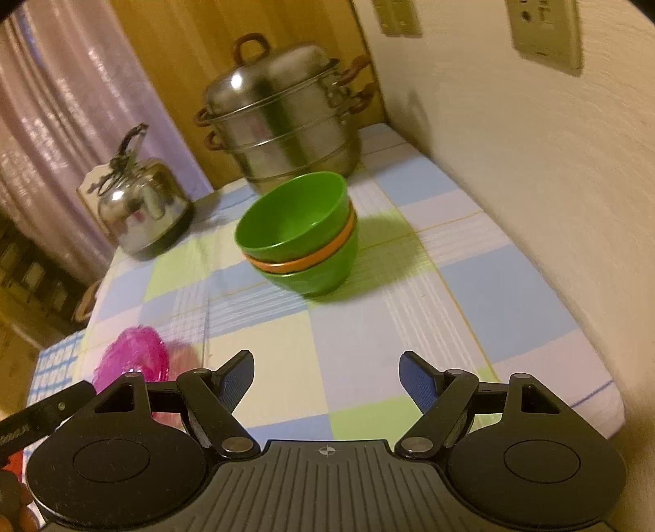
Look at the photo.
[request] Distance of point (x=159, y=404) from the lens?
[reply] 8.1 centimetres
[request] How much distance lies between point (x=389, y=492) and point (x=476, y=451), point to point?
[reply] 2.2 centimetres
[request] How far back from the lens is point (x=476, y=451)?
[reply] 5.2 centimetres
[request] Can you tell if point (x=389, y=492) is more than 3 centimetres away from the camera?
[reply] yes
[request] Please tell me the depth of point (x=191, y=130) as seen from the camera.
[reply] 64.1 centimetres
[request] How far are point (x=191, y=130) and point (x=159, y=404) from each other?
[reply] 75.4 centimetres
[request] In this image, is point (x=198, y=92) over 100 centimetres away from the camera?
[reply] no
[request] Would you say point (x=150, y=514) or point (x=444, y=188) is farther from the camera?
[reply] point (x=444, y=188)
